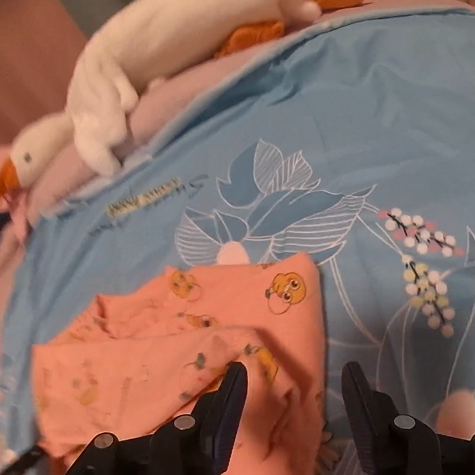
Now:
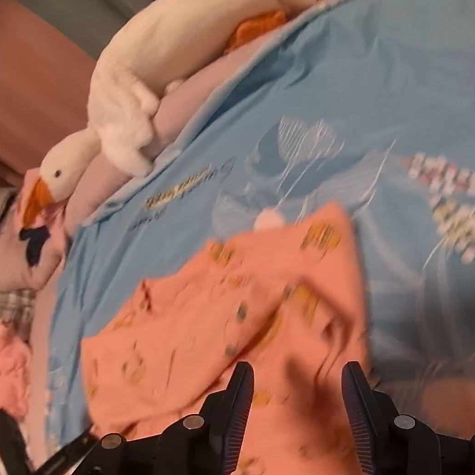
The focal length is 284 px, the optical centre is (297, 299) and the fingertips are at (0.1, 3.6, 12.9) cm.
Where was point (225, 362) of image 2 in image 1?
[180, 403]
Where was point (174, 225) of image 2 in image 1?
[135, 238]
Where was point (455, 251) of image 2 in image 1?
[420, 316]
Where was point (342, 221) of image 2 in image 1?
[309, 274]
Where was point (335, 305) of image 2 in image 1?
[294, 364]
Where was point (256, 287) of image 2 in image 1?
[215, 329]
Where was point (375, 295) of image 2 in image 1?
[333, 356]
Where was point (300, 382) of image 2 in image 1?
[256, 432]
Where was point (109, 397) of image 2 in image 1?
[59, 412]
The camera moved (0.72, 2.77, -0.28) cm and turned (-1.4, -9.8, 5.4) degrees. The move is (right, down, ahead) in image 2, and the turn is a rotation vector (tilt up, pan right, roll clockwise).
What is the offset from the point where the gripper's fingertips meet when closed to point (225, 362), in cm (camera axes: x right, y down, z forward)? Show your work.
Match in image 1: (180, 403)
Lens distortion: too large to triangulate
Estimated depth ≈ 19.3 cm
Right of the camera ≈ -5.1 cm
Down from the camera ≈ 4.5 cm
From the fingertips = (right, down, depth) - fingertips = (-5.1, 4.5, 19.3) - (0.1, 3.6, 12.9) = (-5.2, 0.9, 6.4) cm
Is that point where the fingertips would close? no
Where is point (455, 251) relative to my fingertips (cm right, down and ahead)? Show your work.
Match in image 1: (420, 316)
Lens distortion: too large to triangulate
Estimated depth ≈ 15.2 cm
Right of the camera ≈ 9.6 cm
Down from the camera ≈ -2.9 cm
From the fingertips = (right, down, depth) - fingertips = (9.6, -2.9, 15.2) - (0.1, 3.6, 12.9) = (9.5, -6.5, 2.3) cm
Is that point where the fingertips would close? no
